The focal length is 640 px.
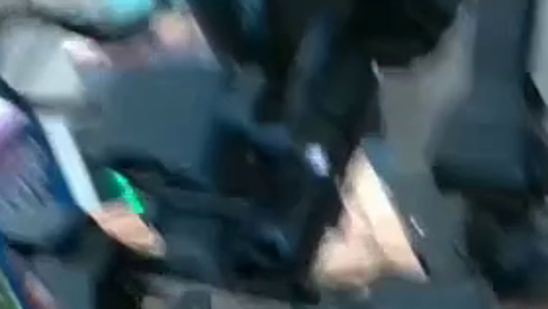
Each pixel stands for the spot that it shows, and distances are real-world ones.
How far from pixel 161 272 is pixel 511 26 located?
0.34 metres

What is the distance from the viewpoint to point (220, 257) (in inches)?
8.51

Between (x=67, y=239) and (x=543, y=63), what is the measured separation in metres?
3.05

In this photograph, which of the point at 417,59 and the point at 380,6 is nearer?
the point at 380,6

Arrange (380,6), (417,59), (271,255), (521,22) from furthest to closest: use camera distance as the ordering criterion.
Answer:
(521,22) → (417,59) → (380,6) → (271,255)

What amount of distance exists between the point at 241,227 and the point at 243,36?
0.220ft

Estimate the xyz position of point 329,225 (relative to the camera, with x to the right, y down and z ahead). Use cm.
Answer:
(2.0, 2.7, 23.6)

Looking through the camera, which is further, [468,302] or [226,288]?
[226,288]

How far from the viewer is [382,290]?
18.1 cm

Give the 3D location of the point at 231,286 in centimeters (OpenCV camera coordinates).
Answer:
(-1.5, 4.6, 21.7)

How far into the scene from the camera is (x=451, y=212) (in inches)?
24.41

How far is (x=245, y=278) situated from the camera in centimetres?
21.6

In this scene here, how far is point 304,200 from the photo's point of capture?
0.22 m

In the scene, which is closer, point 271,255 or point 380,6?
point 271,255

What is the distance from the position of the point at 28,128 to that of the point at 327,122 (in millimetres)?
171

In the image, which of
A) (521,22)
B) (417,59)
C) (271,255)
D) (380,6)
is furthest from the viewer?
(521,22)

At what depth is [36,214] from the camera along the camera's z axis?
242mm

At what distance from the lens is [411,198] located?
652 mm

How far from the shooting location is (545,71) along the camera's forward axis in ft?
9.48

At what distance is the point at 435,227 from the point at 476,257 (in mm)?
59

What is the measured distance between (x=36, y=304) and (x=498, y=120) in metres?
0.34

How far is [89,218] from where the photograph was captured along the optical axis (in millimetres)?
243

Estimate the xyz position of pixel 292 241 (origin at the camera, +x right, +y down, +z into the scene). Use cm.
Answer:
(0.6, 2.9, 21.3)
